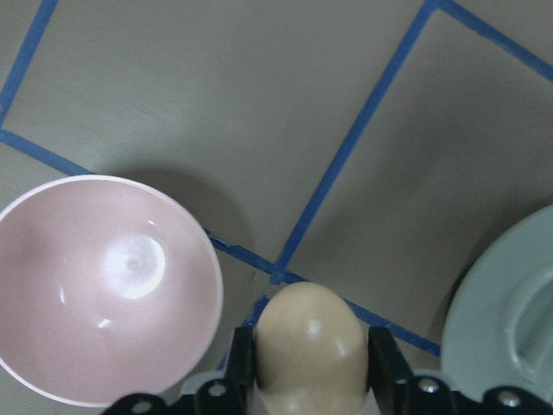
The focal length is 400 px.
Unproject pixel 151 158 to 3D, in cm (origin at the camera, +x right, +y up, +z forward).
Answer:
(-9.7, 3.6, 30.1)

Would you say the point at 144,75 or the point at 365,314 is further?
the point at 365,314

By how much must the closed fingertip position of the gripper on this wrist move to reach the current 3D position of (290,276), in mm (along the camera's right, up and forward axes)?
(-3, 2, 163)

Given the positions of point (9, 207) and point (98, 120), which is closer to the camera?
point (9, 207)

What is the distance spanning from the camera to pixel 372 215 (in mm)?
320

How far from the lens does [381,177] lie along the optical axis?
1.036 ft

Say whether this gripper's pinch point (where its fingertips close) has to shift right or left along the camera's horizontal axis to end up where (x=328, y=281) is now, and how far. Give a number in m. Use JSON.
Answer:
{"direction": "right", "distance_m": 0.028}

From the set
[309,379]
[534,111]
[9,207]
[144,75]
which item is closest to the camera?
[309,379]

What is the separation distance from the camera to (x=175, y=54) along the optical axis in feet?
0.956

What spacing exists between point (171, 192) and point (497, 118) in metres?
0.261

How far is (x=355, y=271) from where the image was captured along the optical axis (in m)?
0.326

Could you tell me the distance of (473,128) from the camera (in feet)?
1.032

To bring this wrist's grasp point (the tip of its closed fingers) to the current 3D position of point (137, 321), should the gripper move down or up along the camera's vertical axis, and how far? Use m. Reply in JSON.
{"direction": "down", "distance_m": 0.029}

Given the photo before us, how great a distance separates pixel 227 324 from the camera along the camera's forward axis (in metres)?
0.325

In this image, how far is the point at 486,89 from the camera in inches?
12.22

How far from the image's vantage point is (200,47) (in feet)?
0.957

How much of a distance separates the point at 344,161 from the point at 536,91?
0.161 m

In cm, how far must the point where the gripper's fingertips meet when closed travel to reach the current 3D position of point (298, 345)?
1.9

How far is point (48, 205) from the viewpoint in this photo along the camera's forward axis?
10.18 inches

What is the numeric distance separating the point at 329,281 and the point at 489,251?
0.124 metres

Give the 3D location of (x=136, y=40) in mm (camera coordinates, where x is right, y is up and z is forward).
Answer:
(-104, 120, 288)

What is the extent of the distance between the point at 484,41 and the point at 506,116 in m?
0.061

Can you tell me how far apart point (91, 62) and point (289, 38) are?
0.475ft

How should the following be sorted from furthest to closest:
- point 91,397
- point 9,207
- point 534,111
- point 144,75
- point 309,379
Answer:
1. point 534,111
2. point 144,75
3. point 91,397
4. point 9,207
5. point 309,379

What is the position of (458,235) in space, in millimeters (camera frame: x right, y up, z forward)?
(146, -24, 327)

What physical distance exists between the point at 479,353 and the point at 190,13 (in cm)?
32.9

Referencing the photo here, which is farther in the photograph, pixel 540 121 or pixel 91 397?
pixel 540 121
